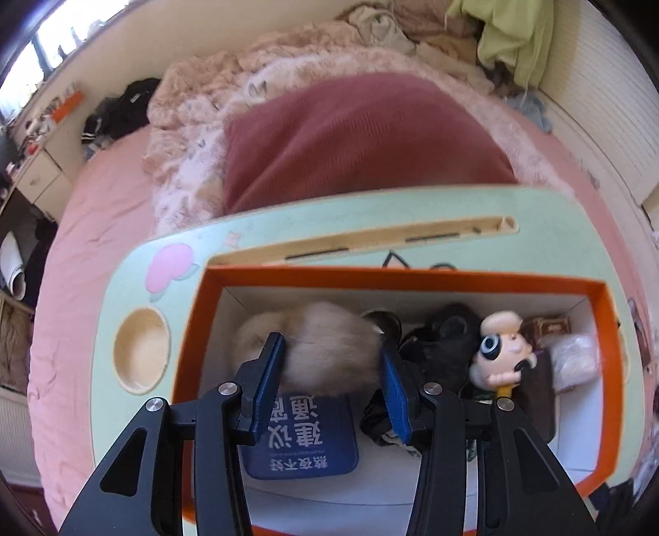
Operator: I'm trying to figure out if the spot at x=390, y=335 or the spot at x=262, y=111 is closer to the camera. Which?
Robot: The spot at x=390, y=335 is closer.
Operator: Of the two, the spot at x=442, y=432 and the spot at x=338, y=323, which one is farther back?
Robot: That would be the spot at x=338, y=323.
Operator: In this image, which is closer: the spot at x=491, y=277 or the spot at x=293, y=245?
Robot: The spot at x=491, y=277 is closer to the camera.
